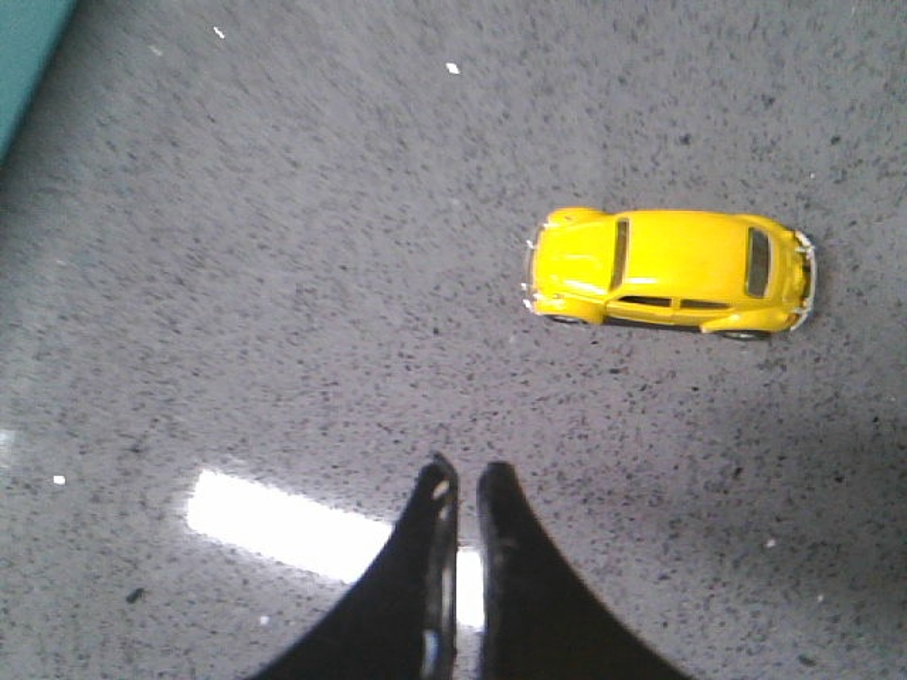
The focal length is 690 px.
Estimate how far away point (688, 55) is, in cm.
31.3
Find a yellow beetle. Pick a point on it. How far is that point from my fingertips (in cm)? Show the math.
Where the fingertips would meet: pixel (462, 513), depth: about 11.7 cm
Yellow beetle: pixel (713, 272), depth: about 25.6 cm
Forward = object depth - fingertip depth = 25.6 - 11.7 = 13.9 cm
Right of the fingertips: about 9.3 cm
Down from the fingertips: about -5.1 cm
Straight-line distance = sqrt(forward^2 + right^2 + down^2) = sqrt(13.9^2 + 9.3^2 + (-5.1)^2) = 17.5 cm
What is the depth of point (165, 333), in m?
0.347
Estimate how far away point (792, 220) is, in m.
0.289
